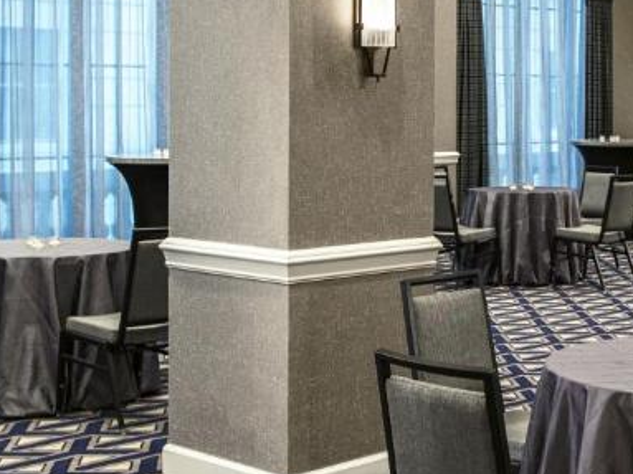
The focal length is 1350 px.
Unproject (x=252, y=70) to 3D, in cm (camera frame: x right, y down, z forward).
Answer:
(-23, -60, 488)

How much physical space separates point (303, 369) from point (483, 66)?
360 inches

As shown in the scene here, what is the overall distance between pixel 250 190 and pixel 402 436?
1.97m

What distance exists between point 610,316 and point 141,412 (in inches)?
144

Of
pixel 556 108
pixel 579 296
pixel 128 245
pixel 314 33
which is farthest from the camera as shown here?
pixel 556 108

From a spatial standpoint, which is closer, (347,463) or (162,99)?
(347,463)

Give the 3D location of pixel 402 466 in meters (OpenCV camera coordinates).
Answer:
(0.20, 0.52, 3.14)

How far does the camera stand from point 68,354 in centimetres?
650

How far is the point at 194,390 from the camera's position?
17.2 feet

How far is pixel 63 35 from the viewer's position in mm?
10628

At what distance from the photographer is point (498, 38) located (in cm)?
1387

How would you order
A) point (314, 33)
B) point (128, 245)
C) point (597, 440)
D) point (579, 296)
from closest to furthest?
point (597, 440), point (314, 33), point (128, 245), point (579, 296)

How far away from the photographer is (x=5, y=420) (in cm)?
651

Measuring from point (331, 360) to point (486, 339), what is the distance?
0.74 metres

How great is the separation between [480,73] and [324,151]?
8.94 m

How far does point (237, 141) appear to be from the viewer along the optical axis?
4.97 metres

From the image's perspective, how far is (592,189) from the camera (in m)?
11.5

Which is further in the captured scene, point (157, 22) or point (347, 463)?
point (157, 22)

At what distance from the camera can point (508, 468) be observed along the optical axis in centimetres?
286

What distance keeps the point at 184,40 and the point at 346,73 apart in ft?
2.29

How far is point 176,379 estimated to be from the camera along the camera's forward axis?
533 centimetres

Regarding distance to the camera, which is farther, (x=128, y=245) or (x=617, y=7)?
(x=617, y=7)

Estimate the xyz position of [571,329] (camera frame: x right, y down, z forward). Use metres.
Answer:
(1.60, 0.59, 8.46)
